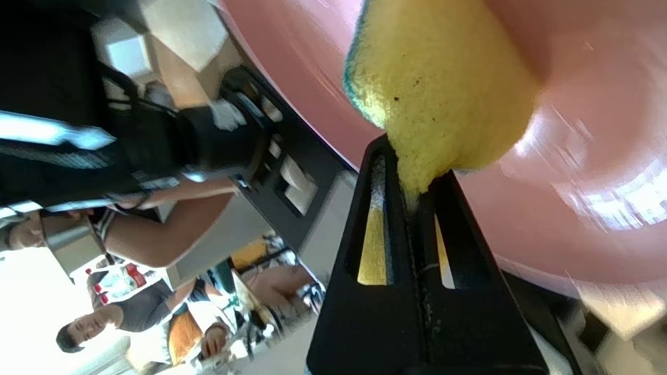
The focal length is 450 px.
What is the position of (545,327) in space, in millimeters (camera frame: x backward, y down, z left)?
(-404, 128, -194)

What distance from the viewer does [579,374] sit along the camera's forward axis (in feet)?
1.24

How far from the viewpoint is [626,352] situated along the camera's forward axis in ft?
3.73

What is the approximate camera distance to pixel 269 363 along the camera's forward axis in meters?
0.28

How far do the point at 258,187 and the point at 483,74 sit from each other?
0.47 metres

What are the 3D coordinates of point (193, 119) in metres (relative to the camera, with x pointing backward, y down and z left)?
(-0.495, -0.074, 0.151)

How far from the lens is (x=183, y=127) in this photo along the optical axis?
0.49 metres

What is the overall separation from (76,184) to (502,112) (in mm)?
376

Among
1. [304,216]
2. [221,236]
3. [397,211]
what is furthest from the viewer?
[221,236]

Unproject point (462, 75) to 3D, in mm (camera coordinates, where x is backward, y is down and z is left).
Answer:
(-115, -29, -34)

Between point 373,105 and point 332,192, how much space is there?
14.66 inches

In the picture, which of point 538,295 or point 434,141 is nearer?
point 434,141

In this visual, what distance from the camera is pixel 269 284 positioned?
2164 millimetres

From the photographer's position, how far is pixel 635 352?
1131 millimetres

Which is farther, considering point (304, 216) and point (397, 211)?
point (304, 216)

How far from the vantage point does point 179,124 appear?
49.3cm

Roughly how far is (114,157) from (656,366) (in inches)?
51.56

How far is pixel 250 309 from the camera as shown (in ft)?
6.83

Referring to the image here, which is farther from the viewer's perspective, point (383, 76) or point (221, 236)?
point (221, 236)

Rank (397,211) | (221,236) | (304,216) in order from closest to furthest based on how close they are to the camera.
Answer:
(397,211), (304,216), (221,236)

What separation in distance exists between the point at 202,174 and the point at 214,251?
4.059 feet

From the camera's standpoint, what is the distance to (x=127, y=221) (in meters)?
1.31

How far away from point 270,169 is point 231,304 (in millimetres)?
1803
